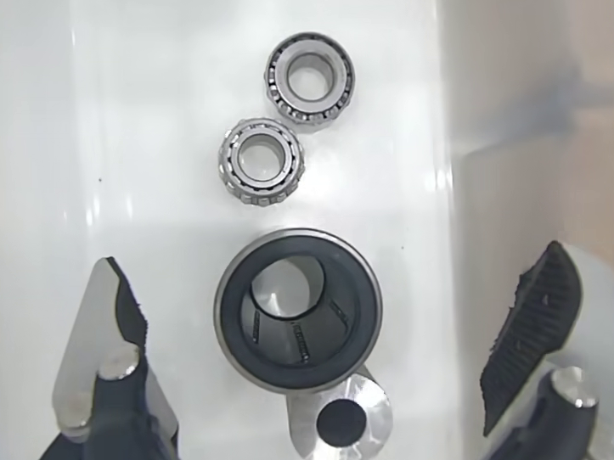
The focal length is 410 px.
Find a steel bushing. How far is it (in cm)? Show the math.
Position in the image: (308, 72)
Endpoints: (309, 32), (309, 124)
Span in pixels = 124 - 32 = 92 px
Physical span ≈ 3.9 cm
Depth = focal length * physical span / span in pixels = 410 * 3.9 / 92 = 17.4 cm
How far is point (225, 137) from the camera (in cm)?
18.4
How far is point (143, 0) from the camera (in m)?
0.176
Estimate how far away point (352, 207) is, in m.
0.193
